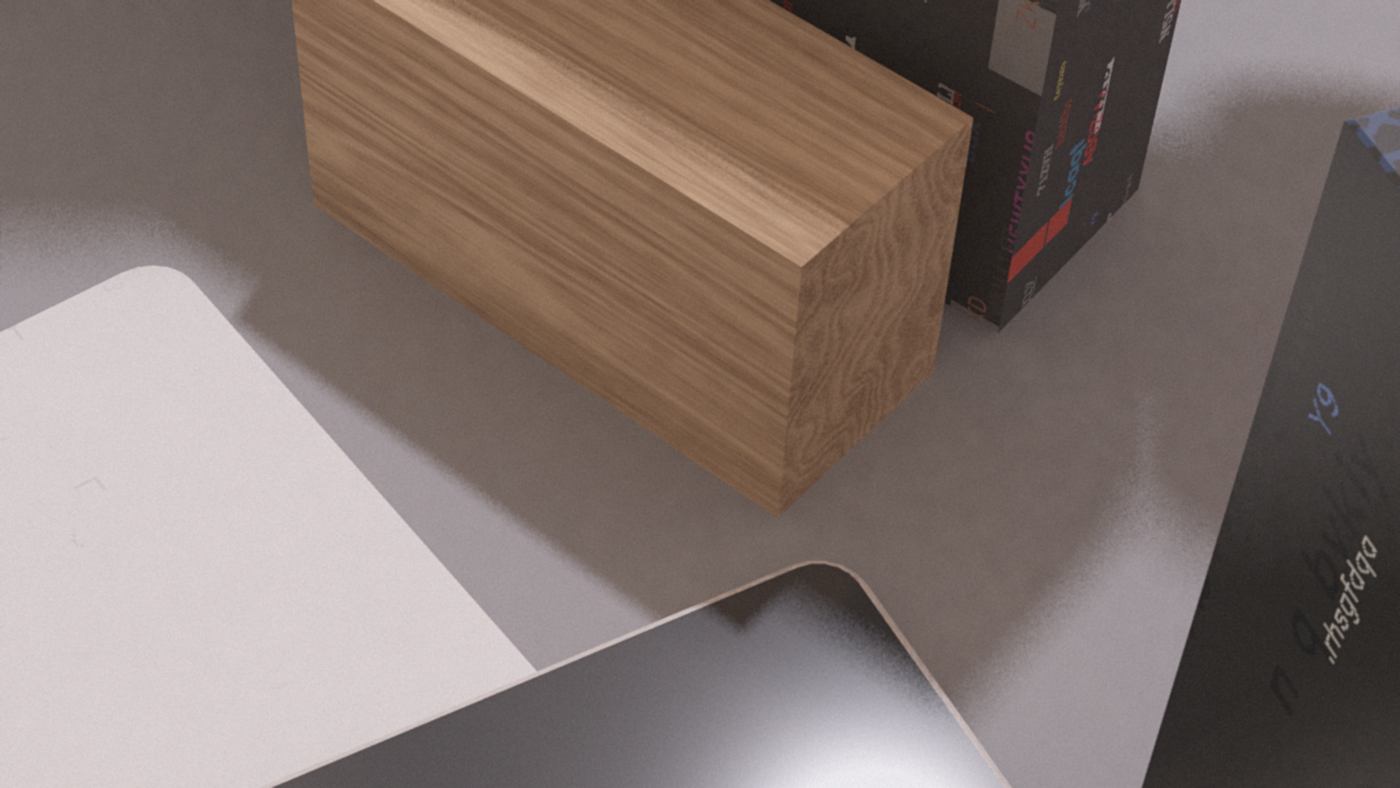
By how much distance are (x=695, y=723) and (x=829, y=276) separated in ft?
0.287

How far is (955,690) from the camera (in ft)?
1.668

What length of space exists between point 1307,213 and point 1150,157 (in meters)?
0.038

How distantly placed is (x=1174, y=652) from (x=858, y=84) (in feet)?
0.419

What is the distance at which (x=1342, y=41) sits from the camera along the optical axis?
0.636m

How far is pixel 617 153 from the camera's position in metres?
0.496

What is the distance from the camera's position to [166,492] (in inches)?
20.98

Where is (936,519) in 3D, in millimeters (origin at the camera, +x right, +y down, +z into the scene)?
(48, 26, 536)

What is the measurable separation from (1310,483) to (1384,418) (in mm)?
25

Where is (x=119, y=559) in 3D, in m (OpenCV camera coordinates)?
(-0.116, 0.033, 0.521)

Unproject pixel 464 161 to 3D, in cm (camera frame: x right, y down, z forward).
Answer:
(-4.8, -4.7, 53.4)

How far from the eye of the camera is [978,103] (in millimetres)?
528

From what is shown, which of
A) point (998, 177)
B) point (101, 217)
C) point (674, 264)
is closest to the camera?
point (674, 264)

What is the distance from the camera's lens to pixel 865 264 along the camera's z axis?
501mm

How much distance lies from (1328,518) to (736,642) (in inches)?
6.95

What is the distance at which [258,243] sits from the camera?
57.9 centimetres

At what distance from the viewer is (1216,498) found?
0.542m

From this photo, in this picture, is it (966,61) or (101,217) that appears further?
(101,217)

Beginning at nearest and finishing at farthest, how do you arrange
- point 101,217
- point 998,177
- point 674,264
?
point 674,264 → point 998,177 → point 101,217

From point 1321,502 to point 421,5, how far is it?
0.239 m

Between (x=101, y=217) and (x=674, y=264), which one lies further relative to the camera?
(x=101, y=217)

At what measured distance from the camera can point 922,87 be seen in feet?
1.759

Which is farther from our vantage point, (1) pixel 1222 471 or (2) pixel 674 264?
(1) pixel 1222 471
